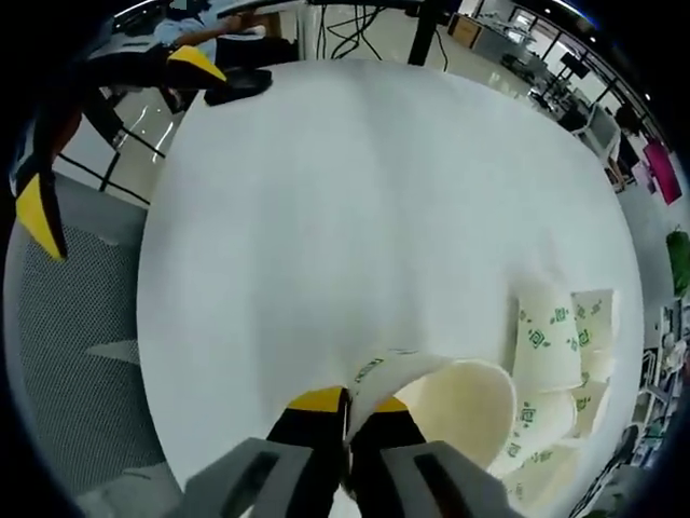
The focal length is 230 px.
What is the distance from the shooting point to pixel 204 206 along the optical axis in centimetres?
16.1

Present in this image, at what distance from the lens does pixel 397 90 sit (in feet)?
0.713

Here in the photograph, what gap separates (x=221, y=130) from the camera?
0.183 meters

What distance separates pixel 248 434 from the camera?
0.126m

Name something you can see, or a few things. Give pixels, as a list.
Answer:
- paper cup (457,416)

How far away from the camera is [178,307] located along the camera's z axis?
0.464 ft

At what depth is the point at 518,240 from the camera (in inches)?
7.06

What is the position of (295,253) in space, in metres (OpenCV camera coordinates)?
(-0.036, -0.017, 0.158)

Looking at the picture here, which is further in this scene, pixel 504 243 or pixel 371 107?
pixel 371 107

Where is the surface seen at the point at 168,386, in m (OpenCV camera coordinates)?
(-0.145, 0.090, 0.126)

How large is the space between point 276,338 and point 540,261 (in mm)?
266

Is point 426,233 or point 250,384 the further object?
point 426,233

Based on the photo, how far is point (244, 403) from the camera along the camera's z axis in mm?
131

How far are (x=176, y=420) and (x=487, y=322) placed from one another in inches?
10.80

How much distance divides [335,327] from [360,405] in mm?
70

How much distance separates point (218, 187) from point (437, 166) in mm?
205

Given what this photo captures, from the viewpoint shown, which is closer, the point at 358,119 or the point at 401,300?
the point at 401,300

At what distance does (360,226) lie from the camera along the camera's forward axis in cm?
16.6
